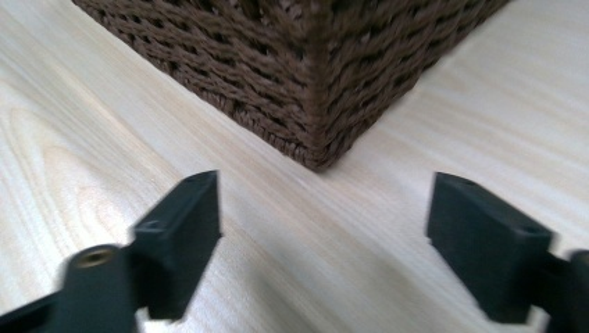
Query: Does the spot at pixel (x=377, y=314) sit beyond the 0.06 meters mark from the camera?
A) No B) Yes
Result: B) Yes
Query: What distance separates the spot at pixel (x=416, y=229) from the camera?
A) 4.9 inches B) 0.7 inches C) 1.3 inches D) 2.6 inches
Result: A) 4.9 inches
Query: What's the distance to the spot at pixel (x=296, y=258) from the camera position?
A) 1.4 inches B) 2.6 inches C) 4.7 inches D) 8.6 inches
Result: C) 4.7 inches
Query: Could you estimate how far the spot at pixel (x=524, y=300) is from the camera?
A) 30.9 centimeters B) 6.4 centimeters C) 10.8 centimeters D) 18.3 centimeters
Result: B) 6.4 centimeters
